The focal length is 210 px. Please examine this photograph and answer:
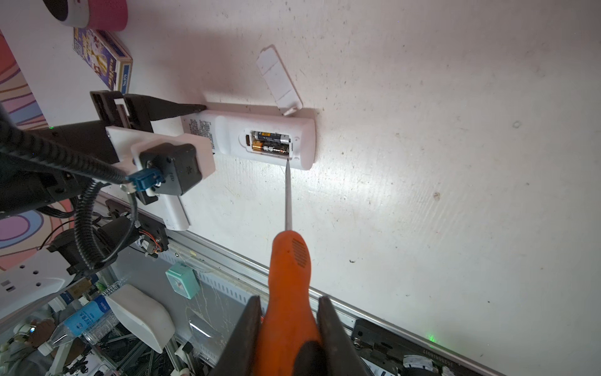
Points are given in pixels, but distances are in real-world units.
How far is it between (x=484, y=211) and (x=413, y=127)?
0.092m

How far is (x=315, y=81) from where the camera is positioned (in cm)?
19.7

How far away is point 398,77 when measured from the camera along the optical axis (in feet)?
0.550

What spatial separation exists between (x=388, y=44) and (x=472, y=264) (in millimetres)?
203

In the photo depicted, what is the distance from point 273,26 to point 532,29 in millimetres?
183

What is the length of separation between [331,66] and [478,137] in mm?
128

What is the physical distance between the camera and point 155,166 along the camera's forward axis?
0.153 metres

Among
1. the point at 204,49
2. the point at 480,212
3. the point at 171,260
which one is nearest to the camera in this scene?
the point at 480,212

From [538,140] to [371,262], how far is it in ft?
0.572

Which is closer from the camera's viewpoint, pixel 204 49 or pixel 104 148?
pixel 104 148

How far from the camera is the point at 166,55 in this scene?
0.261m

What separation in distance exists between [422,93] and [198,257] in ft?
1.479

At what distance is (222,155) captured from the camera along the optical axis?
0.290 metres

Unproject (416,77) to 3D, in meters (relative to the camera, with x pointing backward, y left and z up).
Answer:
(-0.163, -0.099, 0.080)

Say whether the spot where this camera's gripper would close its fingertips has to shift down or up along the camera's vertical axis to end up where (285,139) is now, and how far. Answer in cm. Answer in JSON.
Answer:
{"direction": "up", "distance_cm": 9.6}

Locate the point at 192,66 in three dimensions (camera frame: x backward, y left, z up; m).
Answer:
(-0.250, 0.114, 0.135)

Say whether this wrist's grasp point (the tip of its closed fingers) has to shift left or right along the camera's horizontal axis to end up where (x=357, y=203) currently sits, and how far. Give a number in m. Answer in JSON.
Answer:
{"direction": "right", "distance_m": 0.075}

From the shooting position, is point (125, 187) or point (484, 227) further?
point (484, 227)

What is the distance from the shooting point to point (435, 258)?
217mm

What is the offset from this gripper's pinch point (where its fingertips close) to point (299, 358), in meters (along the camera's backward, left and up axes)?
(0.033, -0.004, 0.004)

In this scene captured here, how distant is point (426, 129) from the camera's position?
0.174 metres

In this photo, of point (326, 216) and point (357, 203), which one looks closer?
point (357, 203)

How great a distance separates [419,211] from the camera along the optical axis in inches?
8.03

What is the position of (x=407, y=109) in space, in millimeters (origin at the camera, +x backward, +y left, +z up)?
(-174, -98, 61)

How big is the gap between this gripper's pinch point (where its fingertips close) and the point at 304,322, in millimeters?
25

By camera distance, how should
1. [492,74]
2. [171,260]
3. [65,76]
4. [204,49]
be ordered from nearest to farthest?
1. [492,74]
2. [204,49]
3. [65,76]
4. [171,260]

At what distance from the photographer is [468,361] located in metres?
0.269
